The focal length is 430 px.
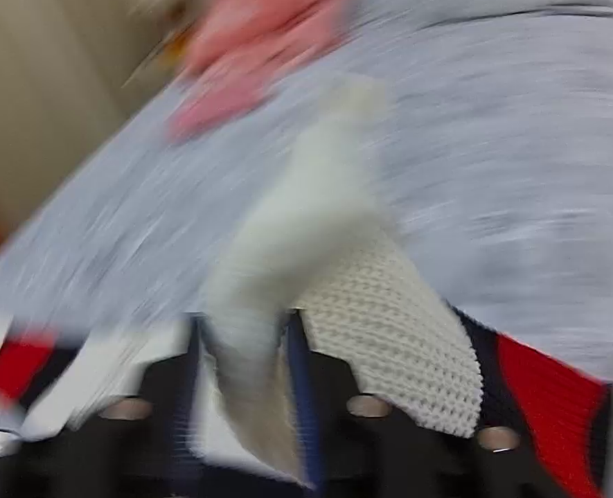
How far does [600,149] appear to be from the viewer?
493 mm

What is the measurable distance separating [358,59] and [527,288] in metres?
0.750

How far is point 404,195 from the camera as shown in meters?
0.546

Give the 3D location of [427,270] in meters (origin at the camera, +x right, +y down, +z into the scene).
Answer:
(0.130, 0.024, 0.446)

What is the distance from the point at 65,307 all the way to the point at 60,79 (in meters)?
1.613

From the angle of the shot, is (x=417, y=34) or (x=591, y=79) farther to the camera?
(x=417, y=34)

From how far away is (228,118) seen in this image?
0.900 m

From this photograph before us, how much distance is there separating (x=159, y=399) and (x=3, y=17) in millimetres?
2024

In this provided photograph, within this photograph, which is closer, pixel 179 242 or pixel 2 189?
pixel 179 242

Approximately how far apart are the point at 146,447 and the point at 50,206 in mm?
956

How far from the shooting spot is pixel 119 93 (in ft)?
6.630

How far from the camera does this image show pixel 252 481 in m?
0.315

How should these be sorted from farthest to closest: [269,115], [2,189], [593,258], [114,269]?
[2,189] → [269,115] → [114,269] → [593,258]

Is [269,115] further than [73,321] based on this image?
Yes

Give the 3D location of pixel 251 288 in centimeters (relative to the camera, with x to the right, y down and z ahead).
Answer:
(-1.5, 1.1, 11.8)

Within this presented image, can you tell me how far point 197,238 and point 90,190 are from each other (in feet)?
1.315

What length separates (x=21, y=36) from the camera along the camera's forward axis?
141.5 cm

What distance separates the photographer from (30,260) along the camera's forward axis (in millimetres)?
700

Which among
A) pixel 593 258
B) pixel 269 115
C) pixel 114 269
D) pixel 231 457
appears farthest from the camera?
pixel 269 115

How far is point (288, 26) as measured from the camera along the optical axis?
1.152 metres

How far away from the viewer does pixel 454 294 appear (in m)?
0.413

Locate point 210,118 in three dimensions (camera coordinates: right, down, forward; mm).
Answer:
(-212, -296, 923)

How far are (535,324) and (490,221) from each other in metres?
0.148
